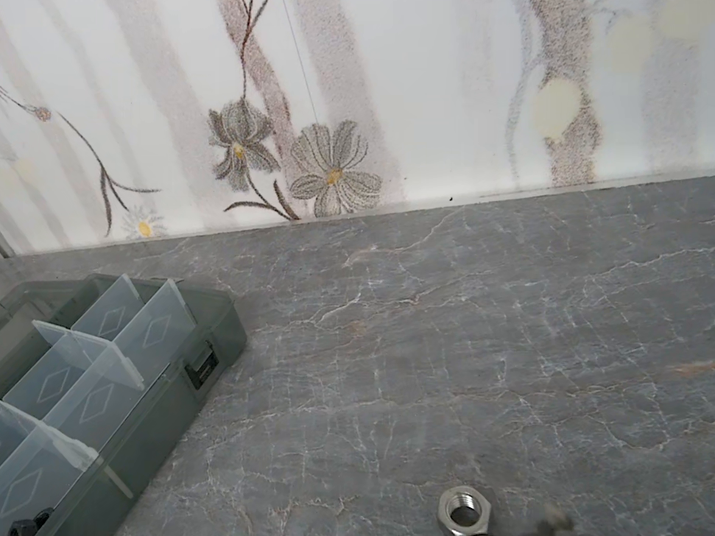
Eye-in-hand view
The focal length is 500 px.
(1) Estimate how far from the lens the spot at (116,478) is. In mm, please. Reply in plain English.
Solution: In camera coordinates, the spot at (116,478) has a depth of 296 millimeters.
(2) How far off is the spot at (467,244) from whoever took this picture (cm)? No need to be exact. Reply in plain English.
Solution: The spot at (467,244) lies at roughly 44 centimeters from the camera.
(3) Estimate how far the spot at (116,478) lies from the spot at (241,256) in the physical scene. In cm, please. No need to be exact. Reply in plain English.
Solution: The spot at (116,478) lies at a distance from the spot at (241,256) of about 26 centimeters.
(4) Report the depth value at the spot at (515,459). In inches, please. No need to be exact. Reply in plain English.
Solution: The camera is separated from the spot at (515,459) by 11 inches.
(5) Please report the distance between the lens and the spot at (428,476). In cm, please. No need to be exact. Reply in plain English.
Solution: The camera sees the spot at (428,476) at a depth of 29 centimeters.
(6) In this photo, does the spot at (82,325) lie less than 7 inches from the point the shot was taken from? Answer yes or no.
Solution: no
